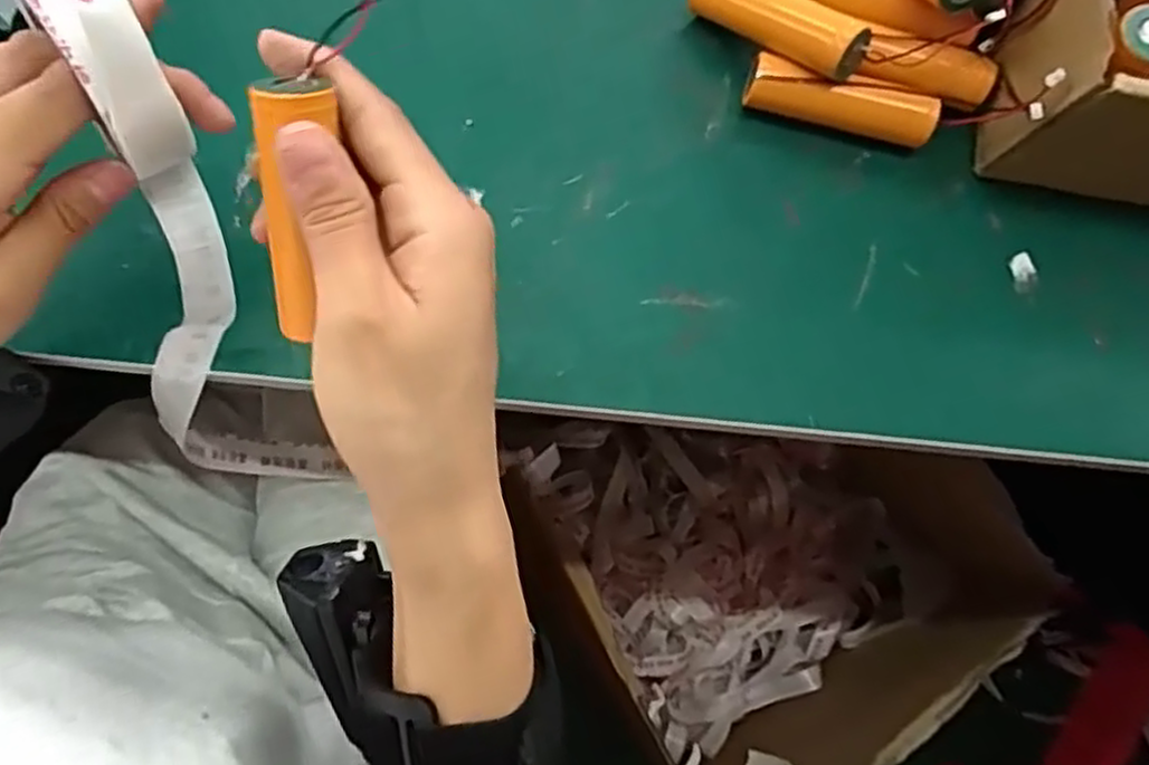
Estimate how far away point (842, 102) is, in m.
0.312
